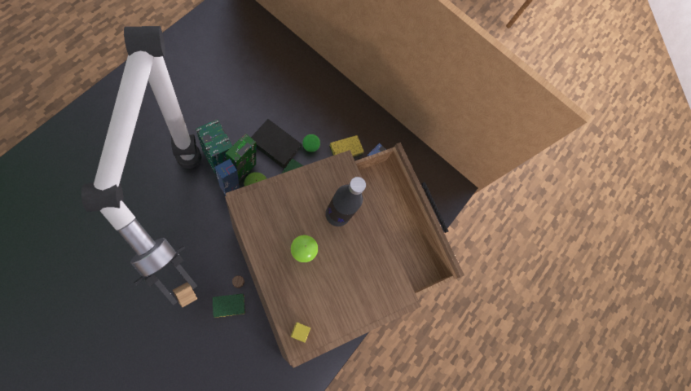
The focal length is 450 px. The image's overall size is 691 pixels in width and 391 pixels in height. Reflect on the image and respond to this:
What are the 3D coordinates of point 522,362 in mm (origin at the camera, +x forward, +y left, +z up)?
(2066, -810, -765)

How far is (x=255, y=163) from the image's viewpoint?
4.634 ft

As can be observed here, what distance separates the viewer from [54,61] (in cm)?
206.7

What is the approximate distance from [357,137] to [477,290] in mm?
1068

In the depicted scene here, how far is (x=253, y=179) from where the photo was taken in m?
1.346

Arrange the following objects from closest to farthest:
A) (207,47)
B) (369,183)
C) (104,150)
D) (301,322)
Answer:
(104,150) < (301,322) < (369,183) < (207,47)

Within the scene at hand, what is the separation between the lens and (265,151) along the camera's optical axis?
4.663ft

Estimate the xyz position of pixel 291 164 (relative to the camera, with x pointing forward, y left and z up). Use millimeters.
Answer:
(1423, 171, 99)

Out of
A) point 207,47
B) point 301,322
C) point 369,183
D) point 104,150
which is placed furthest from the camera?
point 207,47

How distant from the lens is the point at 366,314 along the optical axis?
101.7 centimetres

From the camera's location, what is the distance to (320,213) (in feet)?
3.495

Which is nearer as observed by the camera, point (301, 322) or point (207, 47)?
point (301, 322)

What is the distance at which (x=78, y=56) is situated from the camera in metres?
2.095

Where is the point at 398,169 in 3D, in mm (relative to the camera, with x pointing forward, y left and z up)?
(1193, -141, 70)

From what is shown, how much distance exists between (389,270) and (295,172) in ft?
1.055

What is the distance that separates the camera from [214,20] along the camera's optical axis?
1548 mm

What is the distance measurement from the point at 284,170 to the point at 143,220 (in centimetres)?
43.9

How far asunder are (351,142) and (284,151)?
0.733 feet

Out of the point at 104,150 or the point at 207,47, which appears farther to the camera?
the point at 207,47

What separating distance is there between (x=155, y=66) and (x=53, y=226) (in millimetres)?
668

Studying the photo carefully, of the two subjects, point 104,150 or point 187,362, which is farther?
point 187,362

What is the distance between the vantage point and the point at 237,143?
4.102 feet

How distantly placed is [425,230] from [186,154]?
0.708m
